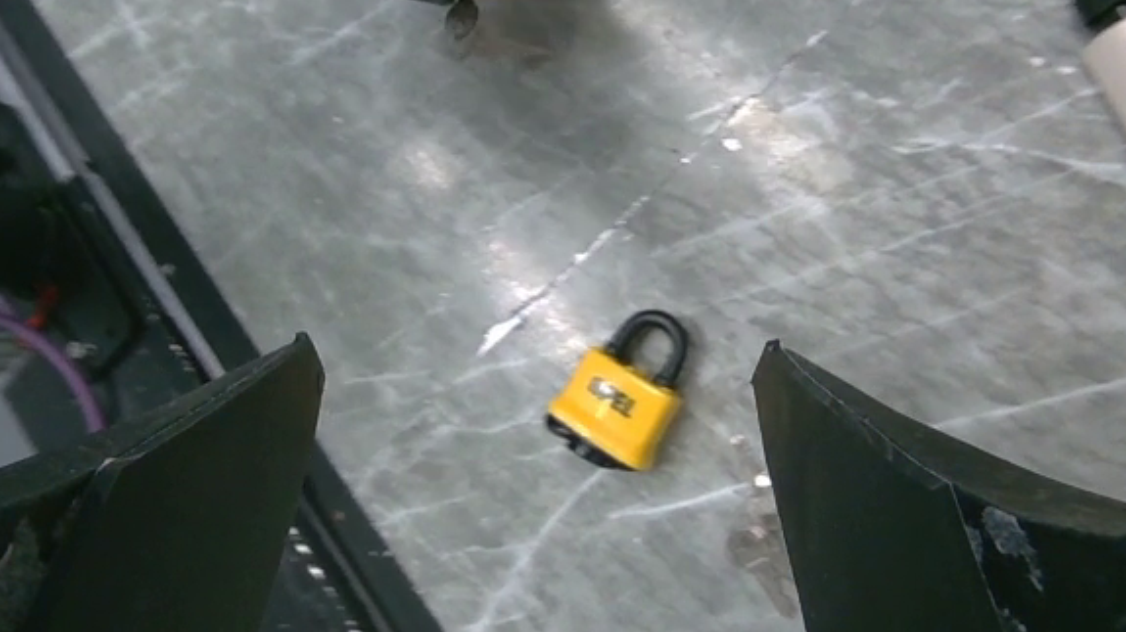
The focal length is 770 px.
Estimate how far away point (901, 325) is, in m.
0.31
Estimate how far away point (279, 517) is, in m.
0.13
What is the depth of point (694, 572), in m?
0.33
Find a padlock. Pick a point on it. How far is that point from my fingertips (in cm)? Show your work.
Where the fingertips would meet: at (534, 363), depth ≈ 14.9 cm
Padlock: at (611, 413), depth ≈ 32.0 cm
Forward = object depth - fingertip depth = 32.0 - 14.9 = 17.1 cm
Right of the fingertips ≈ 2.6 cm
Down from the fingertips ≈ 4.2 cm
Distance = sqrt(forward^2 + right^2 + down^2) = sqrt(17.1^2 + 2.6^2 + 4.2^2) = 17.8 cm
